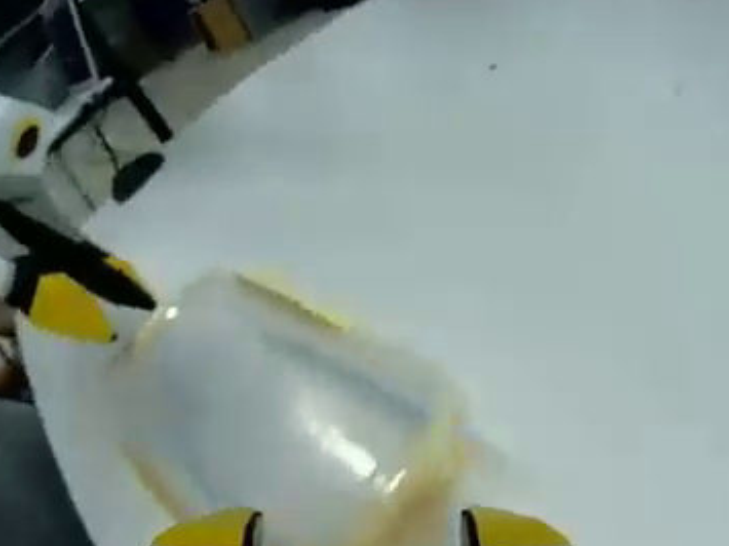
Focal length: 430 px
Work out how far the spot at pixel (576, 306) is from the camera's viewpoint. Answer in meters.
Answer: The spot at pixel (576, 306) sits about 0.230 m away.
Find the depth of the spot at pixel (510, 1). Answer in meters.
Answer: 0.624 m, roughly.
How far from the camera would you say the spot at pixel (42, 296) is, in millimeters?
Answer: I'd say 181 mm.
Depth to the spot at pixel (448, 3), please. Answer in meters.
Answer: Roughly 0.707 m from the viewpoint.
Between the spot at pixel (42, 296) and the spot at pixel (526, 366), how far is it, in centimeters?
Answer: Estimated: 26.0 cm.
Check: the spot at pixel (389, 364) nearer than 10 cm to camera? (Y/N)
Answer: N
